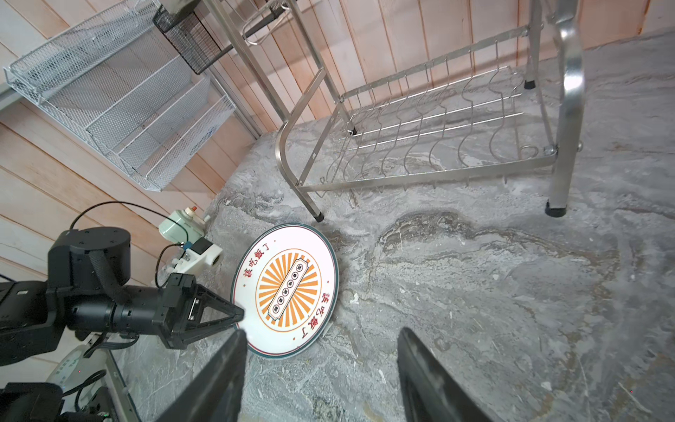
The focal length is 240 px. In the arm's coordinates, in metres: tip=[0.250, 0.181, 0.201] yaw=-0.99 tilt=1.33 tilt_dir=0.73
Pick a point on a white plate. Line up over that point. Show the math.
White plate: pixel (280, 337)
Where the gripper would land: (425, 413)
Error right in the image: about -0.164 m
Error up in the image: about 0.085 m
Image right, in the arm's axes = (cos(yaw), sin(yaw)) = (cos(-0.99), sin(-0.99)) = (0.549, -0.836)
Image up, in the arm's axes = (-sin(yaw), cos(yaw)) = (0.836, 0.549)
Move = error right * image right + error up * image up = -0.164 * (0.549, -0.836) + 0.085 * (0.836, 0.549) = (-0.019, 0.184) m
Target = tip + move = (0.250, 0.181) + (-0.019, 0.184) = (0.231, 0.365) m
Length of the move = sqrt((-0.019)^2 + 0.184^2) = 0.185 m
Lined up to begin with (within 0.02 m)? 0.185 >= 0.02, so no
